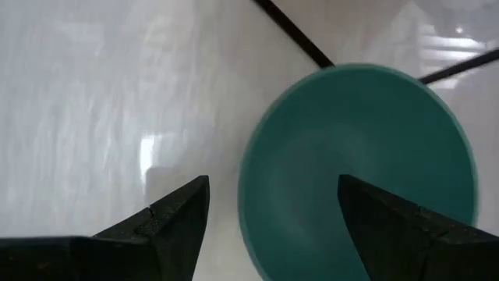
lateral correction for the green bowl at column 366, row 156 ... right
tool tip to the green bowl at column 366, row 156 along axis (cm) ... 10
